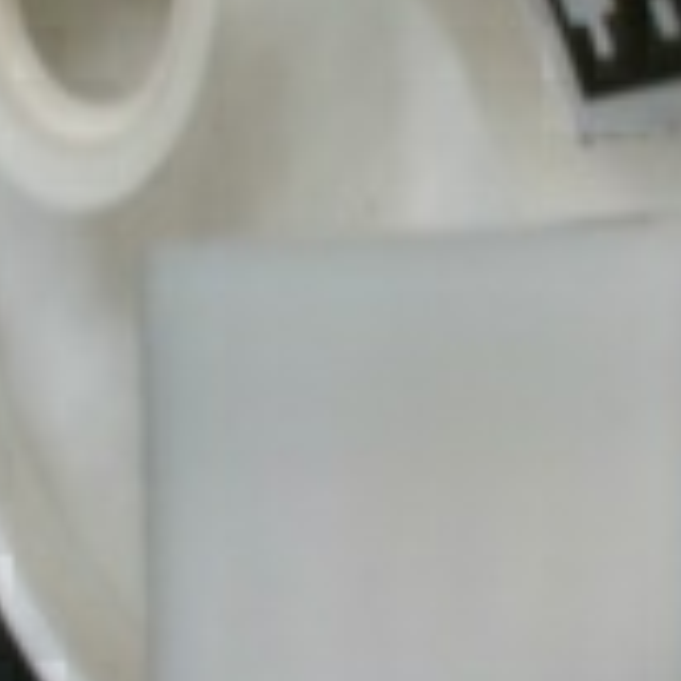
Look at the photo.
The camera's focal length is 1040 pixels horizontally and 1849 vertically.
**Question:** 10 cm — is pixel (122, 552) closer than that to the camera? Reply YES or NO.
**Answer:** NO

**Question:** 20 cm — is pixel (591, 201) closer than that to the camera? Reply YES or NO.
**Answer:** YES

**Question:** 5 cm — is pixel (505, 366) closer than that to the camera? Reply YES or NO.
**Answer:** NO

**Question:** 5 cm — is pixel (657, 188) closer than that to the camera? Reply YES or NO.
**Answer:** NO

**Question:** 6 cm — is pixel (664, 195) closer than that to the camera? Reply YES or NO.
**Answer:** NO

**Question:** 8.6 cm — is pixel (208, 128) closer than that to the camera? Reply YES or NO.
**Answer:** NO

